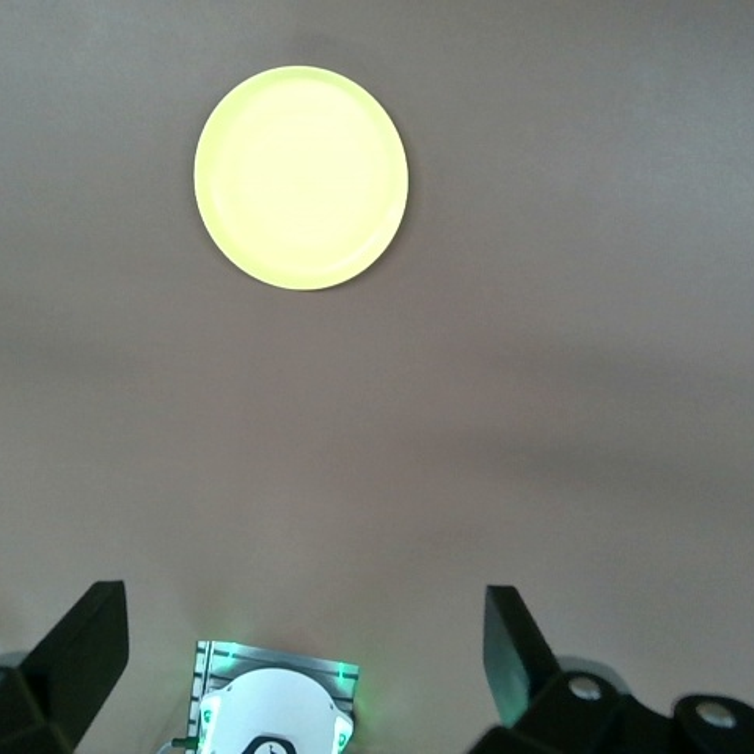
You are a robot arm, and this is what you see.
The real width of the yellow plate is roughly 19 cm.
